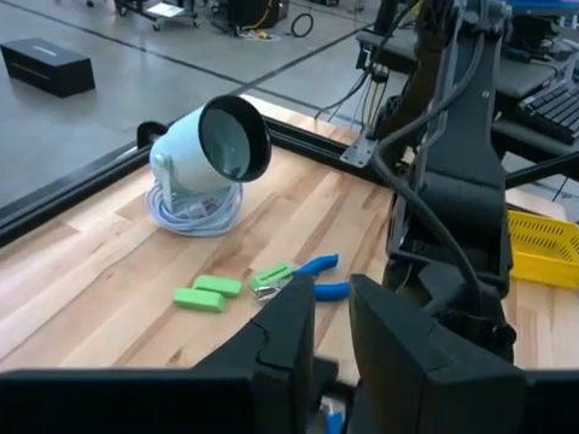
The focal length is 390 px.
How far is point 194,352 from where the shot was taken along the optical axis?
41.7 centimetres

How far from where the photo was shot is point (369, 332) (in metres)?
0.085

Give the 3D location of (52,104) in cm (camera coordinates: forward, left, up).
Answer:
(258.2, 155.8, 74.2)

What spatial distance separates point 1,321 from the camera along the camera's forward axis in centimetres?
41.1

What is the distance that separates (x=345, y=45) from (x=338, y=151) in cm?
436.8

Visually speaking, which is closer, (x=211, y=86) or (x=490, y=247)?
(x=490, y=247)

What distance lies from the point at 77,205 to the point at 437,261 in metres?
0.514

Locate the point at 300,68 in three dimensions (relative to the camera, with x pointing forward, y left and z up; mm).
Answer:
(3824, -114, 1456)

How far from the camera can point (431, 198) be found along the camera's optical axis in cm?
26.4

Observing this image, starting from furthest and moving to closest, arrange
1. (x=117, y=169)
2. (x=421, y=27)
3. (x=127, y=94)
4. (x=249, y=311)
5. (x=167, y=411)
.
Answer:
(x=127, y=94) > (x=117, y=169) > (x=249, y=311) > (x=421, y=27) > (x=167, y=411)

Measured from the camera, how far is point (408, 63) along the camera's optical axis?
3.276 feet

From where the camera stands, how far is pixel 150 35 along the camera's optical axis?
3.878 meters

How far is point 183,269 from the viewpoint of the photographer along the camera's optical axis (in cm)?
50.7

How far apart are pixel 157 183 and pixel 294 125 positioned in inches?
15.02

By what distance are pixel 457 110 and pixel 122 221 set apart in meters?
0.458

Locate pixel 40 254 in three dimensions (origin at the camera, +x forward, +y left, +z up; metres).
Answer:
(0.488, 0.310, -0.047)

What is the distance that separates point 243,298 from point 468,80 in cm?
33.9

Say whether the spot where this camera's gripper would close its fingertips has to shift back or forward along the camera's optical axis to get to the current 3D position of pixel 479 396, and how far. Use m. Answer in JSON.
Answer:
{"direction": "back", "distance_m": 0.065}

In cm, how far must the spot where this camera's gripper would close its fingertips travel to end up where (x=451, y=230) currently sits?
18.7

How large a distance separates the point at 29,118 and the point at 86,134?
378mm

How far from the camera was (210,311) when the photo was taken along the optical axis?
0.462m

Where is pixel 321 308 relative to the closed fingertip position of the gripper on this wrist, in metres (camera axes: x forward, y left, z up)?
(0.381, -0.028, -0.094)

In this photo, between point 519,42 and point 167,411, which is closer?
point 167,411

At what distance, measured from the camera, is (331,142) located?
2.663ft

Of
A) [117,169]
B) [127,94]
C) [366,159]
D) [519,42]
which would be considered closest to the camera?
[117,169]

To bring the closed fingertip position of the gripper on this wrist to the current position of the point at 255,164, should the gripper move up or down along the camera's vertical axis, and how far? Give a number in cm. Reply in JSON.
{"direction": "up", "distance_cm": 9.0}
